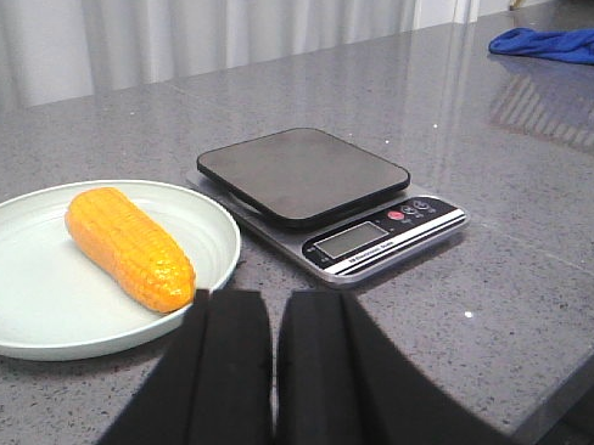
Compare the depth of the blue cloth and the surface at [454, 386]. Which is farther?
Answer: The blue cloth
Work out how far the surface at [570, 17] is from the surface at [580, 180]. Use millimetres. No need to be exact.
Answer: 826 mm
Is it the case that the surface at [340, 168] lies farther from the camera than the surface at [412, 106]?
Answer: No
